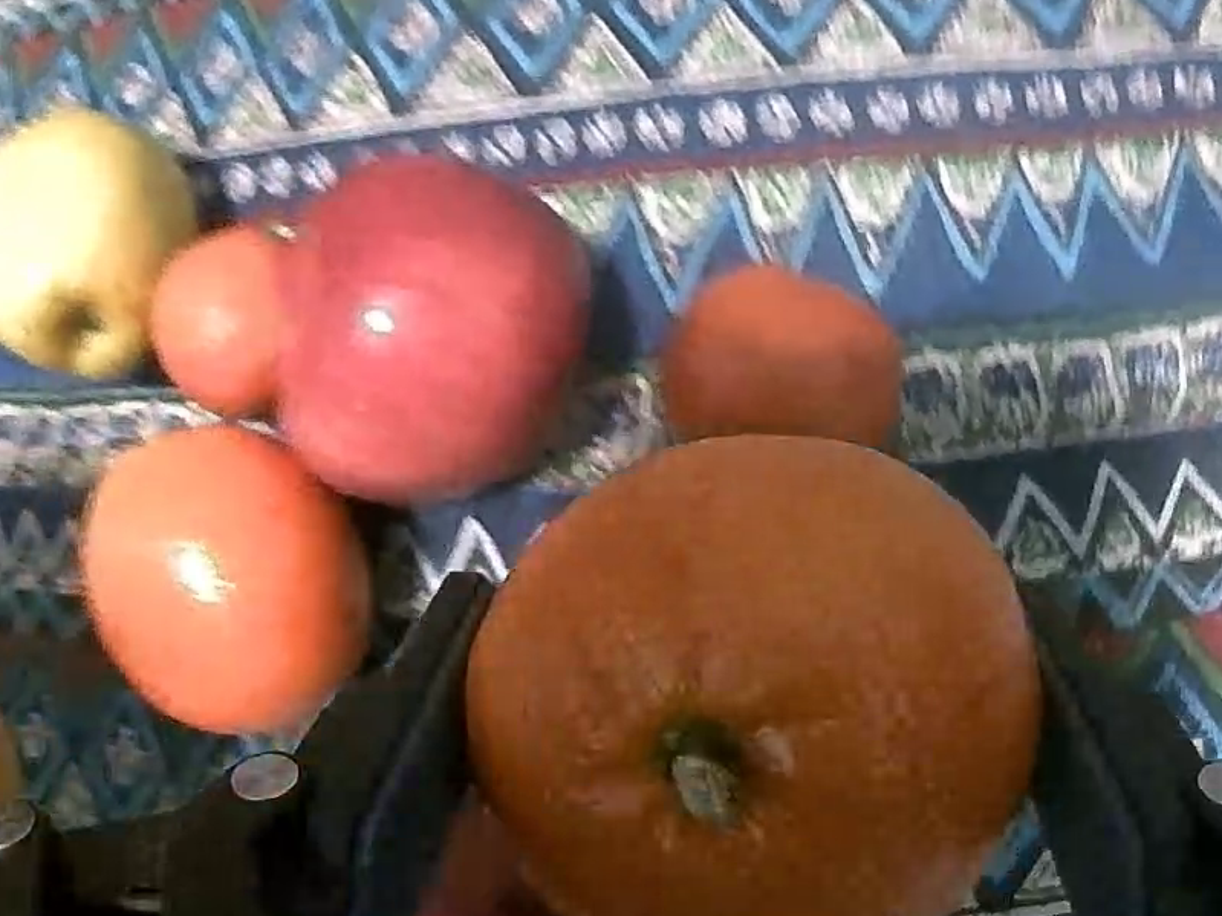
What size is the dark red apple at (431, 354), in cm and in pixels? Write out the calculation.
True span ≈ 6.6 cm
Edges: (420, 502), (447, 158)
Span in the image = √((447 − 420)² + (502 − 158)²) = 345 px
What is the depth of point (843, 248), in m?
0.23
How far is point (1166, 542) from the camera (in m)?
0.19
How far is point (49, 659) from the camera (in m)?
0.20
